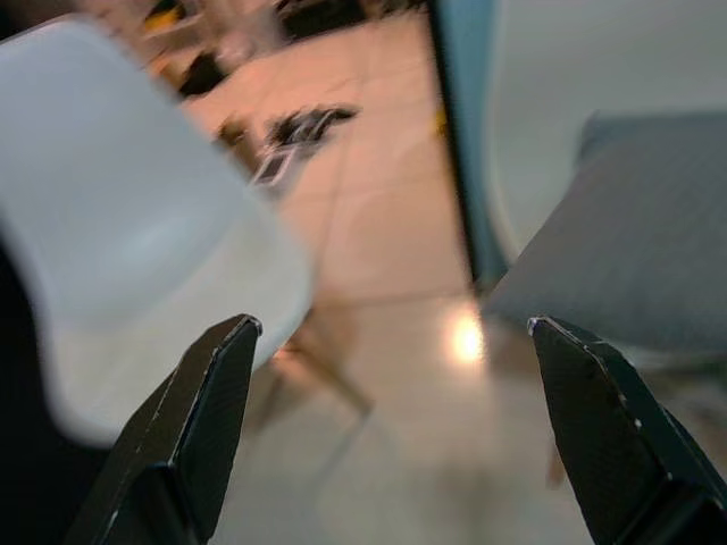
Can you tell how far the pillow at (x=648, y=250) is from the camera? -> 0.428 meters
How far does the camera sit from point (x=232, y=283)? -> 0.807 meters
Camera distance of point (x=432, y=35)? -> 0.710 meters
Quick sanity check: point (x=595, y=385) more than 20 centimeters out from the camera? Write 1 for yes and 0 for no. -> 0
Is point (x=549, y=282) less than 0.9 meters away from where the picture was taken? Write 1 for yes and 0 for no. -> 1
